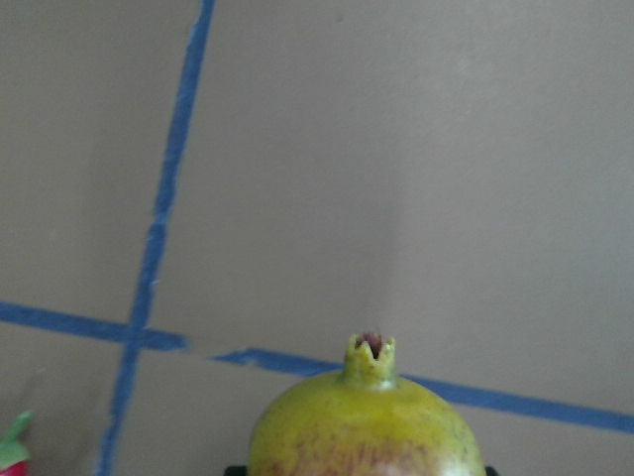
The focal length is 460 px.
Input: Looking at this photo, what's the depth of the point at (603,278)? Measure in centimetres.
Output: 25 centimeters
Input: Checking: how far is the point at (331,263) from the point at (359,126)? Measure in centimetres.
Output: 8 centimeters
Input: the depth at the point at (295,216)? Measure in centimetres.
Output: 25 centimeters
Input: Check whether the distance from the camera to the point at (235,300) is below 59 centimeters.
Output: yes
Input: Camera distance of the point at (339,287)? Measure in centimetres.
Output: 25 centimeters
